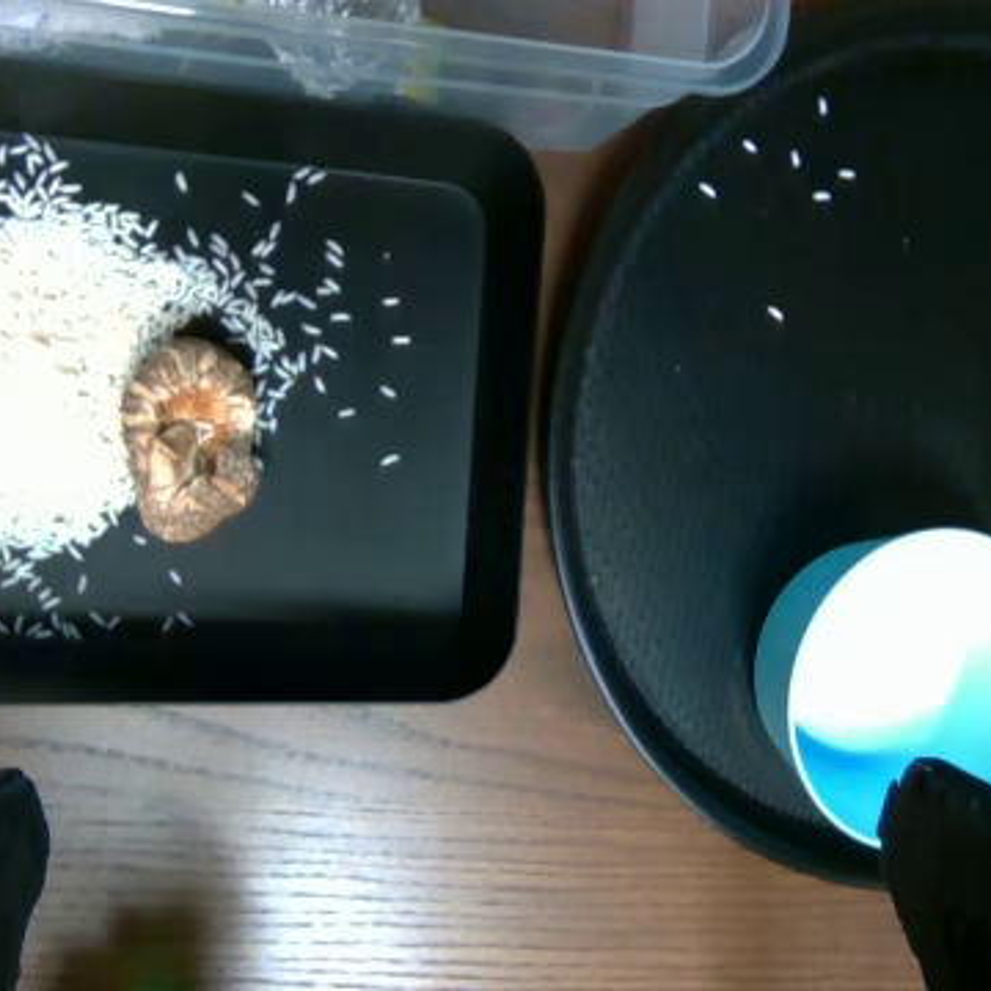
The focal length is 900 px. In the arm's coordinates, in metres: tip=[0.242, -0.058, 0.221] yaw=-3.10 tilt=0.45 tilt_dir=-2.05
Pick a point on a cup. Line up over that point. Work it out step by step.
Cup: at (915, 648)
Where the gripper would land: (314, 547)
Gap right in the image ≈ 0.239 m
Gap up in the image ≈ -0.045 m
Image right, in the arm's axes = (cos(yaw), sin(yaw)) = (cos(-3.10), sin(-3.10)) = (-0.999, -0.042)
Image up, in the arm's axes = (-sin(yaw), cos(yaw)) = (0.042, -0.999)
Move = gap right × image right + gap up × image up = 0.239 × (-0.999, -0.042) + (-0.045) × (0.042, -0.999) = (-0.241, 0.035) m
Target = tip + move = (0.242, -0.058) + (-0.241, 0.035) = (0.001, -0.023) m
Length of the move = √((-0.241)² + 0.035²) = 0.244 m
Already lined up (within 0.02 m)? 0.244 ≥ 0.02, so no
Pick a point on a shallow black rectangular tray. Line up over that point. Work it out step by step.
Shallow black rectangular tray: at (353, 587)
Where the gripper would land: (314, 547)
Gap right in the image ≈ 0.013 m
Gap up in the image ≈ -0.016 m
Image right, in the arm's axes = (cos(yaw), sin(yaw)) = (cos(-3.10), sin(-3.10)) = (-0.999, -0.042)
Image up, in the arm's axes = (-sin(yaw), cos(yaw)) = (0.042, -0.999)
Move = gap right × image right + gap up × image up = 0.013 × (-0.999, -0.042) + (-0.016) × (0.042, -0.999) = (-0.014, 0.015) m
Target = tip + move = (0.242, -0.058) + (-0.014, 0.015) = (0.228, -0.043) m
Length of the move = √((-0.014)² + 0.015²) = 0.021 m
Already lined up (within 0.02 m)? 0.021 ≥ 0.02, so no
